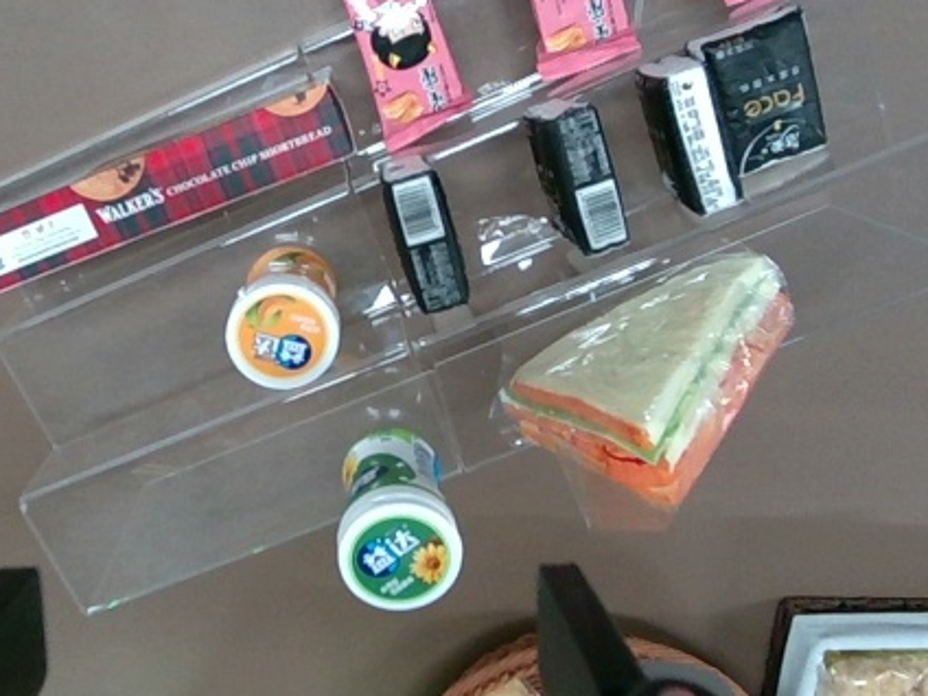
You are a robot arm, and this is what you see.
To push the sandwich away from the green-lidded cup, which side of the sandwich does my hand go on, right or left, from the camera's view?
left
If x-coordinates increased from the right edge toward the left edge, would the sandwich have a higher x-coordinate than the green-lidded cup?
no
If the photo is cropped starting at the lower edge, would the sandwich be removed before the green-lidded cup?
no
